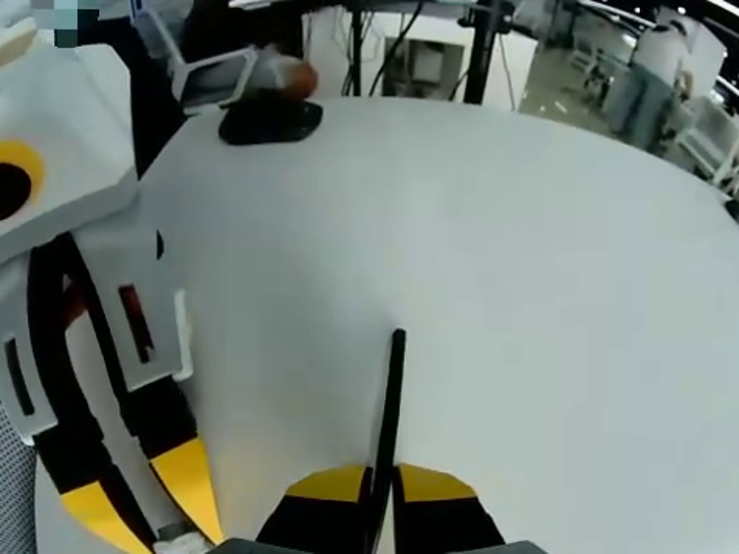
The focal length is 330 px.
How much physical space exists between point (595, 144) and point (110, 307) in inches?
19.60

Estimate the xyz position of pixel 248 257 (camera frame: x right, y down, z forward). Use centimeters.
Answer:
(-7.0, -1.2, 18.2)

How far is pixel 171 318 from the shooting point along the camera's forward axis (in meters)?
0.092

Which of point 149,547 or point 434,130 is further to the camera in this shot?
point 434,130

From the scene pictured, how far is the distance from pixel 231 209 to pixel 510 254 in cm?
18.6

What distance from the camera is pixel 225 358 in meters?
0.142

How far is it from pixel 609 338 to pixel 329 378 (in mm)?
162

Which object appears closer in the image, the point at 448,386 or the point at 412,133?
the point at 448,386

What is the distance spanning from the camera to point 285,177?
233 mm

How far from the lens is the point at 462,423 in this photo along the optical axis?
12.6 cm

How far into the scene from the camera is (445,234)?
198 millimetres

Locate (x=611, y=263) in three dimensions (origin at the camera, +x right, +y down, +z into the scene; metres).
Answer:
(0.177, -0.014, 0.193)

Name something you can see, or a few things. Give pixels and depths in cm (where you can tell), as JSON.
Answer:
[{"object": "thin black cable", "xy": [392, 387]}, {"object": "gland", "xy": [180, 548], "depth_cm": 7.0}]

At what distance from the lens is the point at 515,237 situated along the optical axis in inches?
7.92

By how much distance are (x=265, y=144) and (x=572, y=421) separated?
30.3 cm

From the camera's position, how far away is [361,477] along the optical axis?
0.085 m

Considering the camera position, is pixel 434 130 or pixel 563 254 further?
pixel 434 130

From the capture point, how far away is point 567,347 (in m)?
0.151
